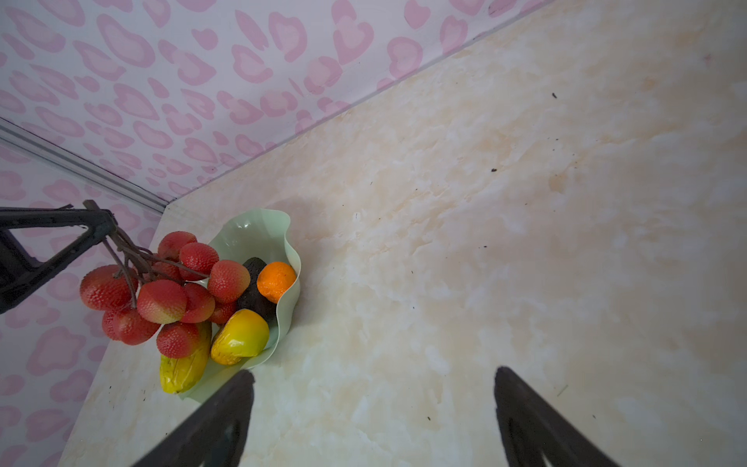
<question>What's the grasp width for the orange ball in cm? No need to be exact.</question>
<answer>I'd put it at 4 centimetres.</answer>
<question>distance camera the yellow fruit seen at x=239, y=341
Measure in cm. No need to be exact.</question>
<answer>About 26 centimetres from the camera.</answer>
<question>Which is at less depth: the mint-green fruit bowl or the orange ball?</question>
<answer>The closer one is the orange ball.</answer>
